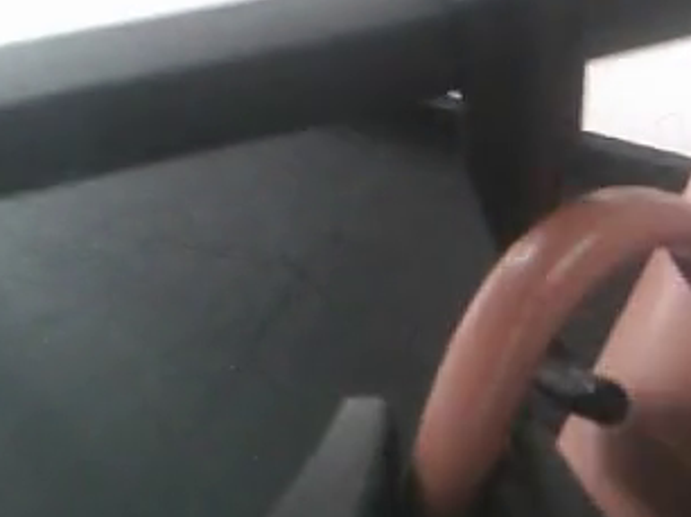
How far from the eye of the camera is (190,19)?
0.112 meters

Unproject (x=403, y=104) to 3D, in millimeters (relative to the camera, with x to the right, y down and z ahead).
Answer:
(6, -16, 115)

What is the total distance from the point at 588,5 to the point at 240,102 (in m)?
0.036

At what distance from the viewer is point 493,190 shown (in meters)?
0.122

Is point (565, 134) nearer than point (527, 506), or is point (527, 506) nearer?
point (527, 506)

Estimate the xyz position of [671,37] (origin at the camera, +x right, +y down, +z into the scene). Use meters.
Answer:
(0.034, -0.023, 0.112)

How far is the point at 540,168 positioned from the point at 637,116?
0.500 m

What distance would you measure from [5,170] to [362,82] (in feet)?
0.116

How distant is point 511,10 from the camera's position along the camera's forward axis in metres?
0.105

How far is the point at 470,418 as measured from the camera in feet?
0.324

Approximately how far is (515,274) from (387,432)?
0.021 metres

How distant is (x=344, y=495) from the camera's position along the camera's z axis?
0.095 meters

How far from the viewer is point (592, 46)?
0.364 feet

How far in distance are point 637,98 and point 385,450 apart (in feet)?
1.756

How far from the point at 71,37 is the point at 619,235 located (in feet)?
0.186

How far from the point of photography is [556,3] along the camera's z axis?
0.347 ft

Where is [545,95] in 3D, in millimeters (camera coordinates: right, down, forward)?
(20, -17, 112)

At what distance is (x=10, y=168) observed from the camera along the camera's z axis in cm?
10.9

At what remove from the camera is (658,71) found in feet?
2.040
